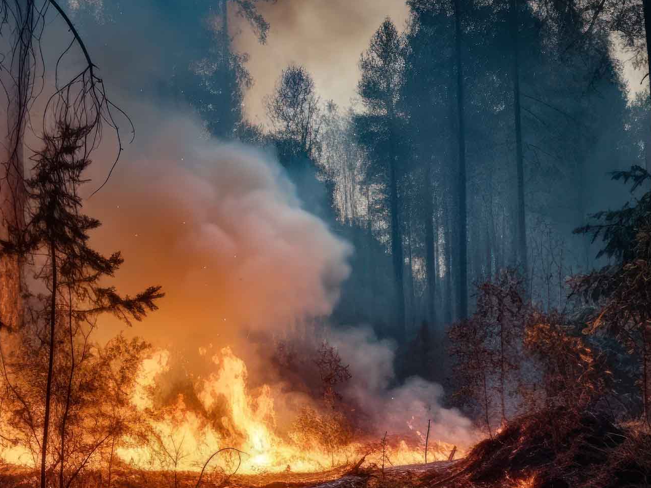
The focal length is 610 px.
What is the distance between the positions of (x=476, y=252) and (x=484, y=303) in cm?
3227

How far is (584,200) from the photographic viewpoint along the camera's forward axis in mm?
45899

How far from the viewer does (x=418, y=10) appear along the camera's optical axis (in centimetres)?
3031

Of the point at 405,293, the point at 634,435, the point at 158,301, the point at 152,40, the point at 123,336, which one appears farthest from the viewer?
the point at 405,293

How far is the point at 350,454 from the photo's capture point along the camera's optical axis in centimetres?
1358

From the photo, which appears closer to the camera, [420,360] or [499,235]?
[420,360]

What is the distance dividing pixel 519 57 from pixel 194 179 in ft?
58.5

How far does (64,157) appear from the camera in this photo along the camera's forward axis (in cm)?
615

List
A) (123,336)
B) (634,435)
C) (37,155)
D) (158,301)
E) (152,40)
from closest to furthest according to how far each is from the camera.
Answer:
1. (37,155)
2. (123,336)
3. (634,435)
4. (158,301)
5. (152,40)

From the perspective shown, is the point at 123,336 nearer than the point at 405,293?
Yes

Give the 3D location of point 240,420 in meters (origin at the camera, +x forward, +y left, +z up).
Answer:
(15.18, 2.21, -4.55)

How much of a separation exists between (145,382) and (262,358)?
15.0m

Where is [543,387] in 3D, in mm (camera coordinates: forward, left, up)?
(11558, -3812, -2603)

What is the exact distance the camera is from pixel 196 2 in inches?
1083

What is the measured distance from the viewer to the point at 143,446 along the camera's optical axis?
309 inches

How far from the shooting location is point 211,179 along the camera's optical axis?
73.5ft

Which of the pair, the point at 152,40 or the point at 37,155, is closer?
the point at 37,155

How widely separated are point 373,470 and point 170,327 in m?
13.3

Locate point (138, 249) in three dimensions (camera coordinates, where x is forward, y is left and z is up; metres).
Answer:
(19.02, 6.12, -0.18)

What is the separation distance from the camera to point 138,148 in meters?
21.6

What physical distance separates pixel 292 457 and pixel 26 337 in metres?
7.79

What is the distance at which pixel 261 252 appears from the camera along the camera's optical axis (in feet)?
75.2

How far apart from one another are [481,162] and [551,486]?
1243 inches
